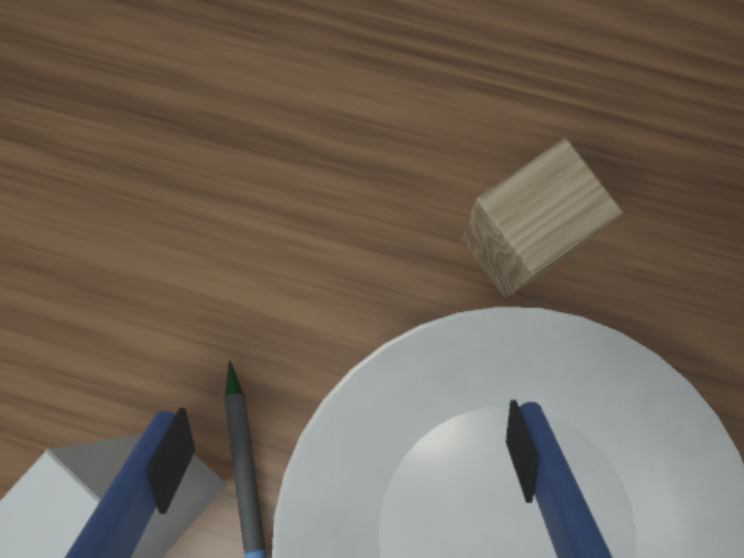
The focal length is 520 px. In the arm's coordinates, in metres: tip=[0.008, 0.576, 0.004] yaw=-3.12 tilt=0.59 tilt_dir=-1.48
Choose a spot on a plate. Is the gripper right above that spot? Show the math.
Plate: pixel (458, 538)
Where the gripper would land: (371, 412)
Offset right in the image: about 0.039 m
Offset up in the image: about -0.060 m
Image right, in the arm's axes = (cos(yaw), sin(yaw)) = (cos(-3.12), sin(-3.12)) = (-1.000, -0.022)
Image up, in the arm's axes = (-sin(yaw), cos(yaw)) = (0.022, -1.000)
Move = offset right * image right + offset up * image up = 0.039 * (-1.000, -0.022) + (-0.060) * (0.022, -1.000) = (-0.040, 0.059) m
Target = tip + move = (0.008, 0.576) + (-0.040, 0.059) = (-0.032, 0.635) m
Distance to move = sqrt((-0.040)^2 + 0.059^2) = 0.071 m
Lined up (within 0.02 m)? 0.071 >= 0.02, so no
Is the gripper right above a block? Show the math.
Block: pixel (537, 217)
Where the gripper would land: (371, 412)
Offset right in the image: about 0.069 m
Offset up in the image: about 0.076 m
Image right, in the arm's axes = (cos(yaw), sin(yaw)) = (cos(-3.12), sin(-3.12)) = (-1.000, -0.022)
Image up, in the arm's axes = (-sin(yaw), cos(yaw)) = (0.022, -1.000)
Move = offset right * image right + offset up * image up = 0.069 * (-1.000, -0.022) + 0.076 * (0.022, -1.000) = (-0.067, -0.078) m
Target = tip + move = (0.008, 0.576) + (-0.067, -0.078) = (-0.059, 0.498) m
Distance to move = sqrt((-0.067)^2 + (-0.078)^2) = 0.103 m
Lined up (within 0.02 m)? 0.103 >= 0.02, so no
